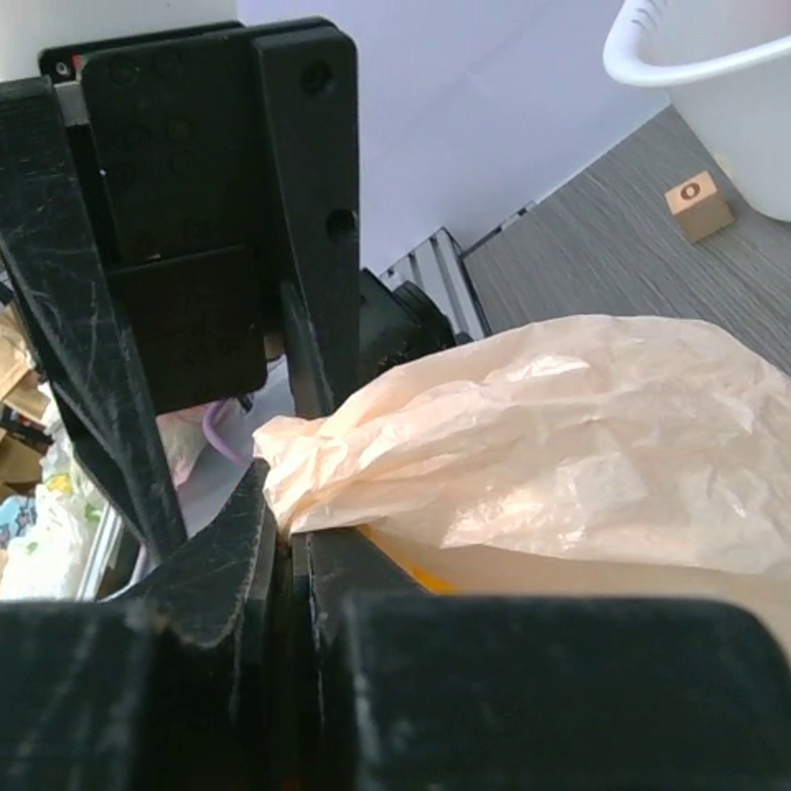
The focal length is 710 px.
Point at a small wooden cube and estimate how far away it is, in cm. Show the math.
Location: (699, 210)
Edge pixels: (684, 182), (714, 233)
Apparent size = √((714 - 684)² + (233 - 182)²) = 59 px
Actual size ≈ 4.1 cm
Distance = focal length · actual size / apparent size = 710 · 4.1 / 59 = 49.3 cm
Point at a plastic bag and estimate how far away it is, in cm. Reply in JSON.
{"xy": [594, 454], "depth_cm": 10.6}
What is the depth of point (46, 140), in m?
0.145
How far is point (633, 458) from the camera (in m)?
0.105
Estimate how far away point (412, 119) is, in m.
0.715
